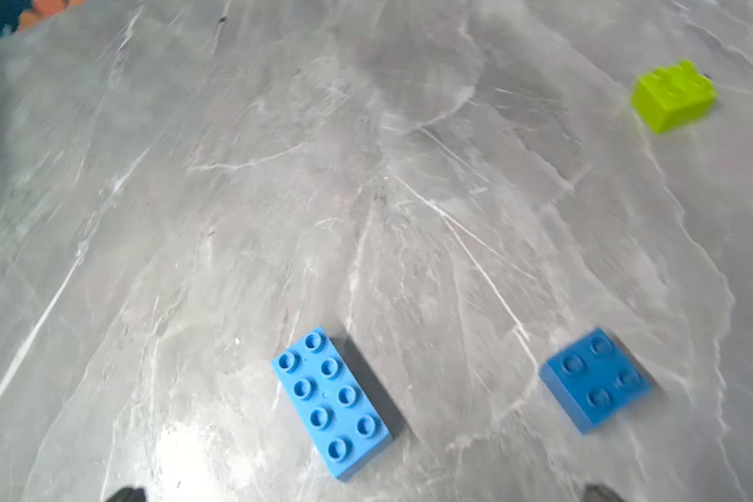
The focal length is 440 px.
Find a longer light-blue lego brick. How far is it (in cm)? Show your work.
Pixel: (339, 416)
Endpoints: (292, 345), (366, 462)
Apparent size = √((366 - 292)² + (462 - 345)²) = 138 px
True size ≈ 6.4 cm
Distance = focal length · true size / apparent size = 440 · 6.4 / 138 = 20.4 cm
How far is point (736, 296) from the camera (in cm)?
22.2
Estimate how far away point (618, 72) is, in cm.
30.8
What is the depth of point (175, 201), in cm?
32.6
